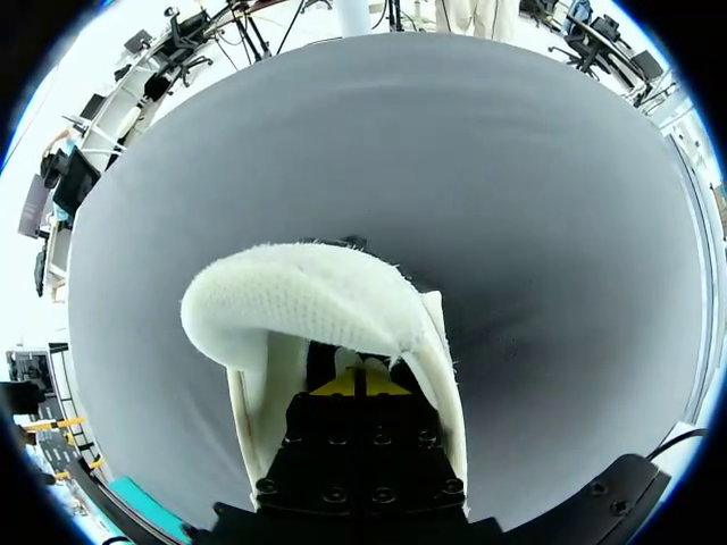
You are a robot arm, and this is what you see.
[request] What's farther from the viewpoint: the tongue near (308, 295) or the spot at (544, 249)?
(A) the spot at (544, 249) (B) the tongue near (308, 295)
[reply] A
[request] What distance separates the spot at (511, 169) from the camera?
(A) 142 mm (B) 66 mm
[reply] A
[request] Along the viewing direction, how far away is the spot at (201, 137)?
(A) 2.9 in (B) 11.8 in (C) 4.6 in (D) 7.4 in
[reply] D
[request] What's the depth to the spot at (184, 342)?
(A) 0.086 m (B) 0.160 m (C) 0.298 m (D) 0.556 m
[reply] B
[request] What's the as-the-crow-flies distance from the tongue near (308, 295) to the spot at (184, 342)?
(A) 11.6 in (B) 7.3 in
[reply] B
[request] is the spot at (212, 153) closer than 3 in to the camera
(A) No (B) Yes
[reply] A
